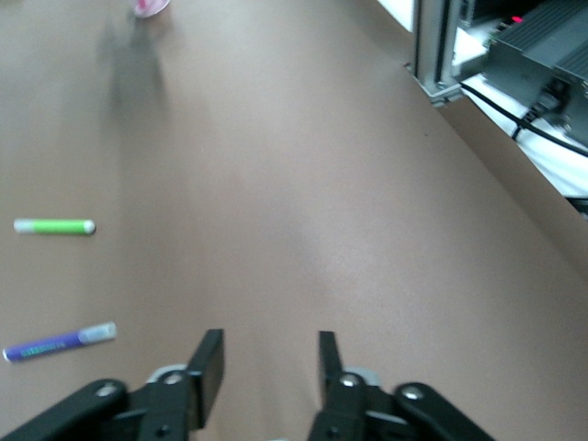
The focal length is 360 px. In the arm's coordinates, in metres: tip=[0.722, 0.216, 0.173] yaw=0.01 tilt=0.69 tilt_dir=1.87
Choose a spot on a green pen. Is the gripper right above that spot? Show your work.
Green pen: pixel (56, 227)
Spot straight below the gripper: (330, 388)
Gap right in the image ≈ -0.347 m
Gap up in the image ≈ 0.205 m
Image right, in the arm's axes = (cos(yaw), sin(yaw)) = (cos(0.01), sin(0.01)) = (1.000, 0.010)
Image up, in the arm's axes = (-sin(yaw), cos(yaw)) = (-0.010, 1.000)
Move = gap right × image right + gap up × image up = -0.347 × (1.000, 0.010) + 0.205 × (-0.010, 1.000) = (-0.349, 0.202) m
Goal = tip + move = (0.722, 0.216) + (-0.349, 0.202) = (0.373, 0.418) m
Distance to move = √((-0.349)² + 0.202²) = 0.403 m
Lined up (within 0.02 m)? 0.403 ≥ 0.02, so no
